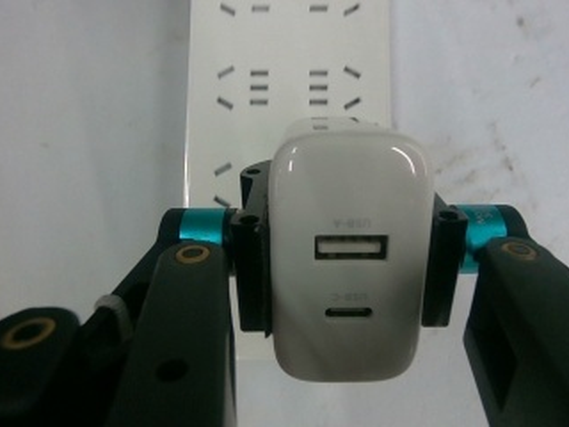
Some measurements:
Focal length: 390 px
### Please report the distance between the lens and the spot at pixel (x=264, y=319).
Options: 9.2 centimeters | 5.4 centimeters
9.2 centimeters

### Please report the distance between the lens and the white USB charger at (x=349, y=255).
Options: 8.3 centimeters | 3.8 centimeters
8.3 centimeters

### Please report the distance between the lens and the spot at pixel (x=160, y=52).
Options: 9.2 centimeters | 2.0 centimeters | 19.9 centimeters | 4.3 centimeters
19.9 centimeters

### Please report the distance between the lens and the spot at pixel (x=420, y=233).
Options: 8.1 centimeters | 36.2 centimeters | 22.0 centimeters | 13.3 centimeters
8.1 centimeters

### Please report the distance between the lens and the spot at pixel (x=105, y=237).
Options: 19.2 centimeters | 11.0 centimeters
19.2 centimeters

